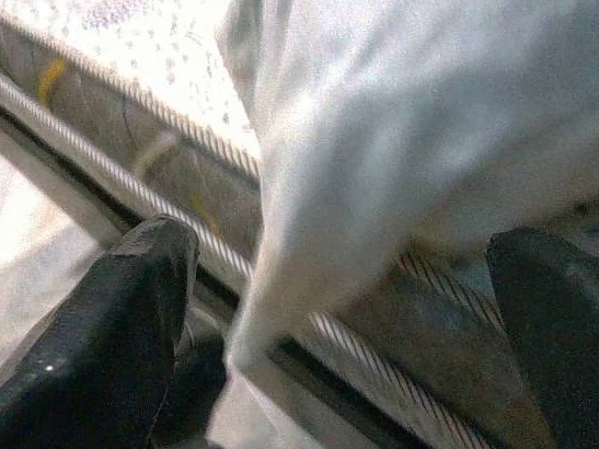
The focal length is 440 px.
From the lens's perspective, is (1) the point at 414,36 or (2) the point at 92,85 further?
(2) the point at 92,85

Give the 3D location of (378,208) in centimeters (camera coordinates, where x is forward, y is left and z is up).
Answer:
(9.6, -1.7, 0.3)

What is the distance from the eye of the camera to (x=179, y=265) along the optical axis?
88mm

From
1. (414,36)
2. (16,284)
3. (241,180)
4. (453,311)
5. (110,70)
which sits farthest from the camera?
(16,284)

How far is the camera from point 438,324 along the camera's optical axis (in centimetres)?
17.9

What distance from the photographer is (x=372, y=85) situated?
8.8cm

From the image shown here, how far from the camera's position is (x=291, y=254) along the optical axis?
110 millimetres

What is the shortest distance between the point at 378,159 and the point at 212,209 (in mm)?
191

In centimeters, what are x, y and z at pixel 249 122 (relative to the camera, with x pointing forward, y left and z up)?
(26.0, 2.9, 5.9)

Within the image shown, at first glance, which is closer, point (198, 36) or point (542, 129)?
point (542, 129)

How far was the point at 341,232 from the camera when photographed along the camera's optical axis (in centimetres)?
10.1

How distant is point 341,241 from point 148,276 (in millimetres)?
46

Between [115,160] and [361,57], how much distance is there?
297 millimetres

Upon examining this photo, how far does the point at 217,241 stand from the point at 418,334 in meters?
0.147

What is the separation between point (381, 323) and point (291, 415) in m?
0.449

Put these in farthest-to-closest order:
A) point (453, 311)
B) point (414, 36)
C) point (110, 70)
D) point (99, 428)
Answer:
point (110, 70) > point (453, 311) > point (414, 36) > point (99, 428)

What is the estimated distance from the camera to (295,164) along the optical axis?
0.326ft

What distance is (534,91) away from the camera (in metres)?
0.085

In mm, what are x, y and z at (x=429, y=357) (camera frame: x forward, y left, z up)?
(191, -56, -57)

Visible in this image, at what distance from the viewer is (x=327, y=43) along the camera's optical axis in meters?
0.095

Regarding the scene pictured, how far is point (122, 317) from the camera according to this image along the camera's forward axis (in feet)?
0.211
